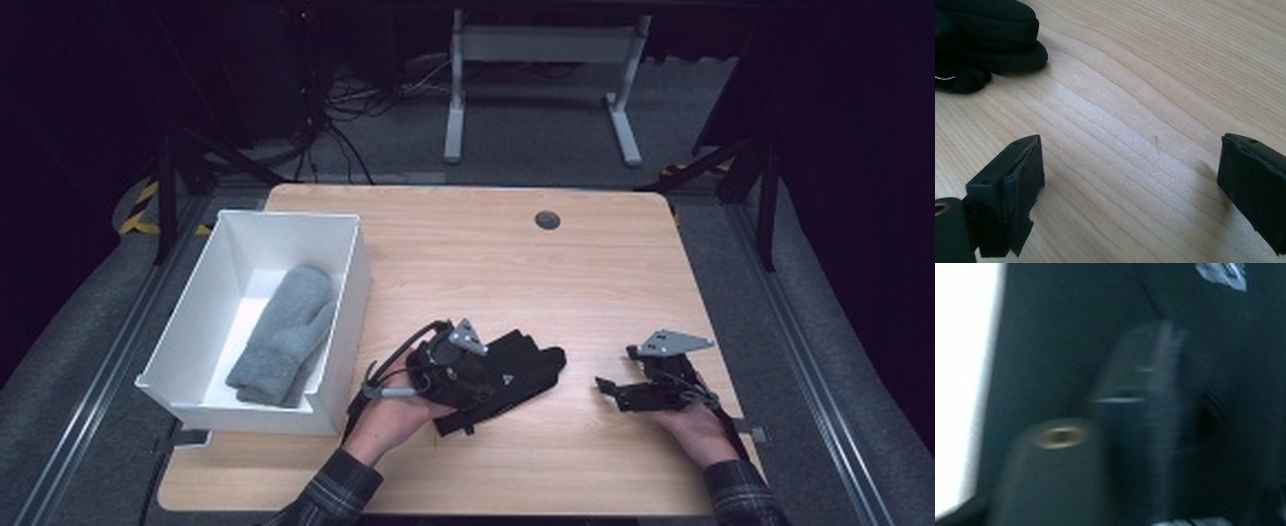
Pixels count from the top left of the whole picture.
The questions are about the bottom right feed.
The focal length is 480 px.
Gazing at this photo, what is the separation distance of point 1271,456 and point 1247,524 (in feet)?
0.071

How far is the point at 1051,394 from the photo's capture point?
154 millimetres

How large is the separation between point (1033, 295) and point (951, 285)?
0.027 m

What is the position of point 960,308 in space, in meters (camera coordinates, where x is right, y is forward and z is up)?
(-0.047, 0.168, 0.028)

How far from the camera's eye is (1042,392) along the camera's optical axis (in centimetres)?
15.4

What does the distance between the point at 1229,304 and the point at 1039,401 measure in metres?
0.068

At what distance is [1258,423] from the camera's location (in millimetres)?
142

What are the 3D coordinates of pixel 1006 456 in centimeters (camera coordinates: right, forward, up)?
(-2.8, 14.6, -1.7)

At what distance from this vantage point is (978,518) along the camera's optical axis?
76 mm

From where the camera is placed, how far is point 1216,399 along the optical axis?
146 millimetres

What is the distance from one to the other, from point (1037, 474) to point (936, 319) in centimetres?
11.2

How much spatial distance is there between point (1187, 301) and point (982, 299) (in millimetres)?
67

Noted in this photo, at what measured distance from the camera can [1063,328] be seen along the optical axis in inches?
6.35

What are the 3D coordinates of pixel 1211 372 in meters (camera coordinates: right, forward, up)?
(0.032, 0.150, 0.007)

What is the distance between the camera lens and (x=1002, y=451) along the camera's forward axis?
0.484ft

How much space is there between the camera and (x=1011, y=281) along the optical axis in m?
0.169

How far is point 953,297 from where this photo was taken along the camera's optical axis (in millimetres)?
169

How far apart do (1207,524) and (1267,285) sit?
0.081 m
